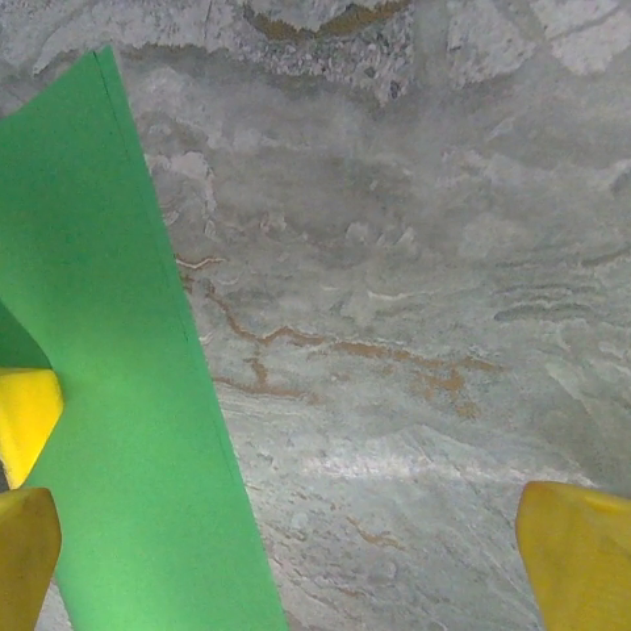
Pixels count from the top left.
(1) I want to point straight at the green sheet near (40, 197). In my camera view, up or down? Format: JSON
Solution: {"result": "up"}
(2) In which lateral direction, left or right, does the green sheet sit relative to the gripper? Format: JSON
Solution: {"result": "left"}
